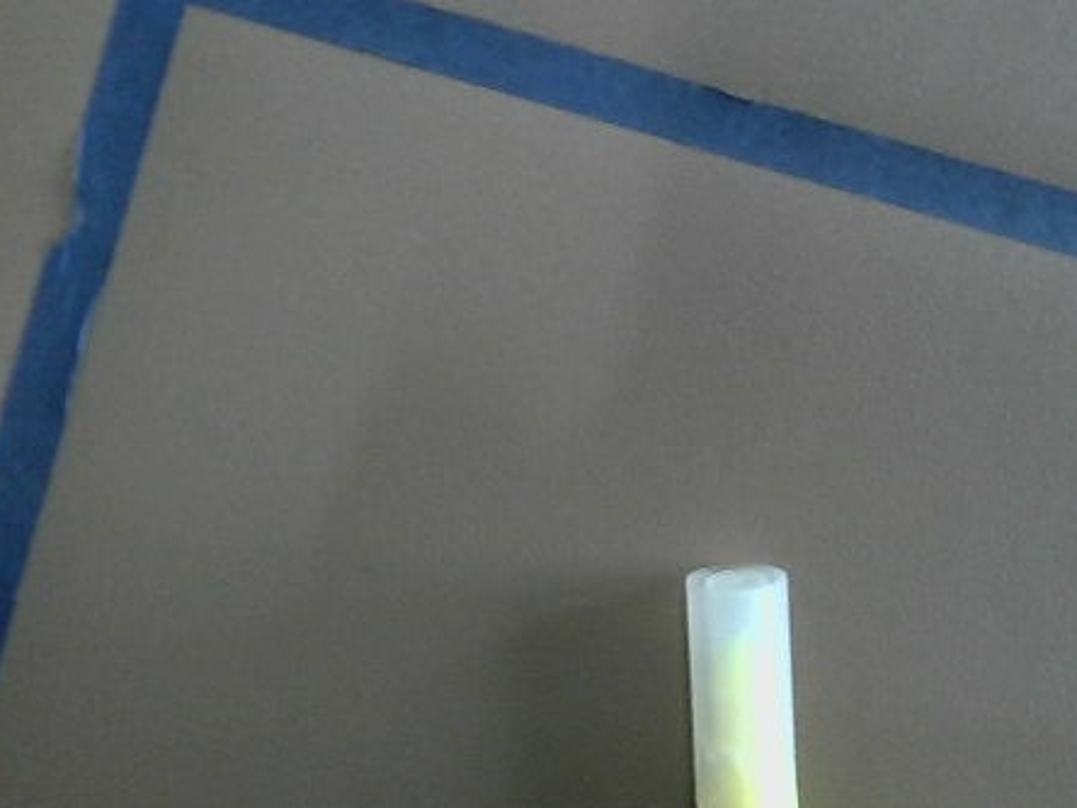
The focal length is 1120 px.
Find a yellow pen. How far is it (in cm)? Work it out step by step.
Location: (738, 602)
Edges: (695, 732), (791, 727)
Size in pixels = sqrt((791 - 695)^2 + (732 - 727)^2) = 96 px
True size: about 1.5 cm
Distance from the camera = focal length * true size / size in pixels = 1120 * 1.5 / 96 = 17.5 cm
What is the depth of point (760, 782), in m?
0.17
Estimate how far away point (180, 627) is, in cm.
17.5
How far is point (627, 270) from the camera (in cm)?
17.8
